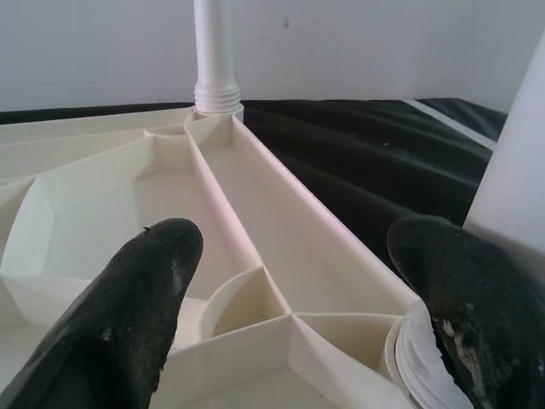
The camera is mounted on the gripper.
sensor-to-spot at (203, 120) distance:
35.5 centimetres
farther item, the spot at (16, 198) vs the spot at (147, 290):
the spot at (16, 198)
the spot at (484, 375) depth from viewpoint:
6.3 centimetres
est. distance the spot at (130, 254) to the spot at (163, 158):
26.1 centimetres
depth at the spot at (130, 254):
7.4 centimetres
